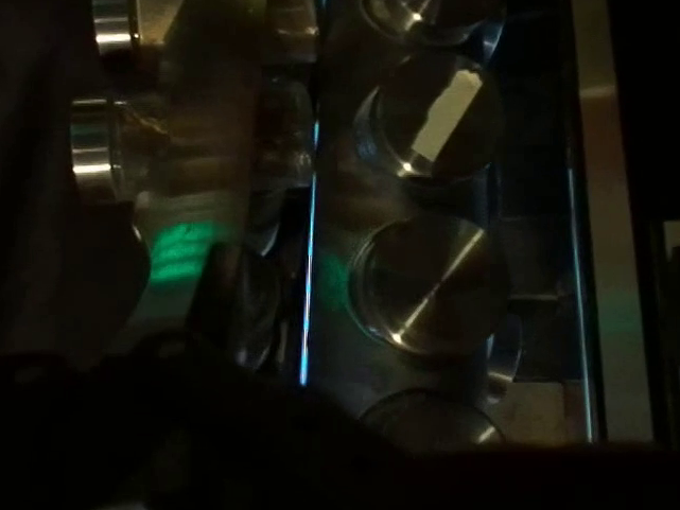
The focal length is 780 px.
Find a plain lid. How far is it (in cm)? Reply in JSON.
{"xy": [434, 285], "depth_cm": 23.8}
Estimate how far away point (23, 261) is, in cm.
52.7
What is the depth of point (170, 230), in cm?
27.5
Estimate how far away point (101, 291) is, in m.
0.508
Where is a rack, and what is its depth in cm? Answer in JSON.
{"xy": [345, 213], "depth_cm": 27.6}
